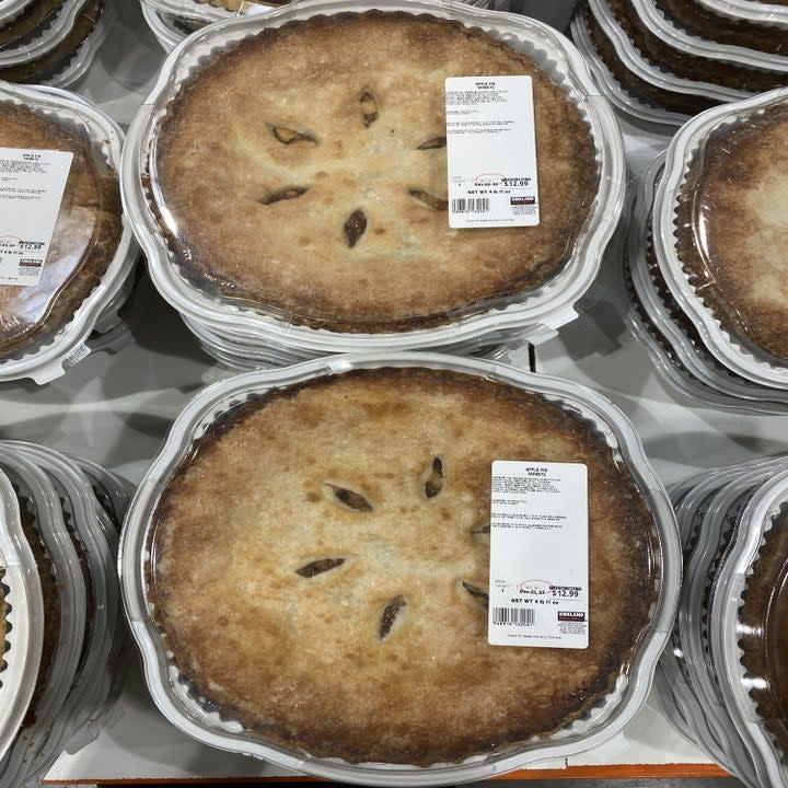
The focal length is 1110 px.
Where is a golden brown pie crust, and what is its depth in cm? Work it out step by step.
Pixel: (389, 570)
Edges: (152, 553), (651, 583)
Span in pixels = sqrt((651 - 152)^2 + (583 - 553)^2) = 500 px
Real span: about 29.5 cm
Depth = focal length * real span / span in pixels = 1110 * 29.5 / 500 = 65.5 cm
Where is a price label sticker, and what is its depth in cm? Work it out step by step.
Pixel: (539, 555)
Edges: (539, 463), (539, 645)
Span in pixels = 645 - 463 = 182 px
Real span: about 10.5 cm
Depth = focal length * real span / span in pixels = 1110 * 10.5 / 182 = 64.0 cm
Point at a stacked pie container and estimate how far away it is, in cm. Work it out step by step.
Pixel: (255, 743)
Edges: (124, 577), (675, 577)
Span in pixels = 675 - 124 = 551 px
Real span: about 32.1 cm
Depth = focal length * real span / span in pixels = 1110 * 32.1 / 551 = 64.7 cm
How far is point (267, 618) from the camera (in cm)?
65.0
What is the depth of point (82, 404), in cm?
82.2
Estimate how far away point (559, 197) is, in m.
0.69
